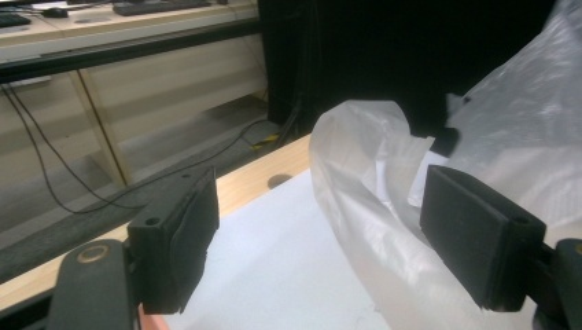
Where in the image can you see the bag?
[364,179]

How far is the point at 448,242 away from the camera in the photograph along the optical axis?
0.088 metres

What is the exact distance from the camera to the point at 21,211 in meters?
1.330

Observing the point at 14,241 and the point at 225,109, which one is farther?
the point at 225,109

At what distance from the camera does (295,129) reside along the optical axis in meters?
1.771

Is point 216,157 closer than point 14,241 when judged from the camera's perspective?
No

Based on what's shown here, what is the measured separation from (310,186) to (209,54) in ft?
4.272

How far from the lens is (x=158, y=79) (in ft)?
4.569

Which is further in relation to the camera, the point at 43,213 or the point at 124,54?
the point at 43,213

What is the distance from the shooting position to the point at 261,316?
0.304 m

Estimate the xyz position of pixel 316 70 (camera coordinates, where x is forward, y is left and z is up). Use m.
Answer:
(1.511, -0.135, 0.475)

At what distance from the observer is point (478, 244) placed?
75 mm

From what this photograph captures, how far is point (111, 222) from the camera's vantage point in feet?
4.252

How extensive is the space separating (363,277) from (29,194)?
5.593ft

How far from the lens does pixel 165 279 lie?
6.6 centimetres

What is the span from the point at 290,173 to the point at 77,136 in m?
1.138

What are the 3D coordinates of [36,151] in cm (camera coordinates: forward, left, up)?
(112.6, 96.8, 4.8)

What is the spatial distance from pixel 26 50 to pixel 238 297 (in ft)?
3.868
